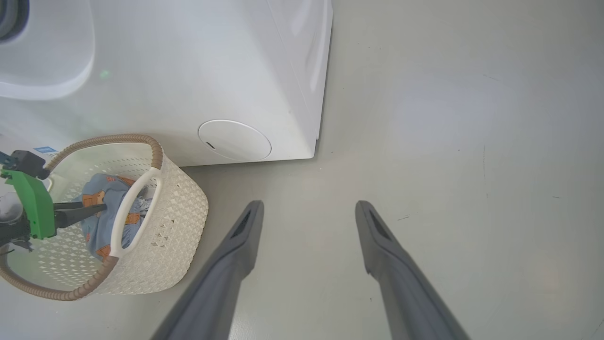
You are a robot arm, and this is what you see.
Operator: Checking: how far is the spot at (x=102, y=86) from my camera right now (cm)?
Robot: Its depth is about 26.1 centimeters.
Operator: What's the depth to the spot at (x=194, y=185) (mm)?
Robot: 360 millimeters.
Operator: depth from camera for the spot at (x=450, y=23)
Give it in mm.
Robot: That's 436 millimeters.
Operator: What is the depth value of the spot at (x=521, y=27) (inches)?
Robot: I'd estimate 15.0 inches.
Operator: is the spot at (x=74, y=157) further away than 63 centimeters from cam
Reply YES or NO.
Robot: NO
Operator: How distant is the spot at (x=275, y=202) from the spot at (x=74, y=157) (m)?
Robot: Estimated: 0.363 meters.
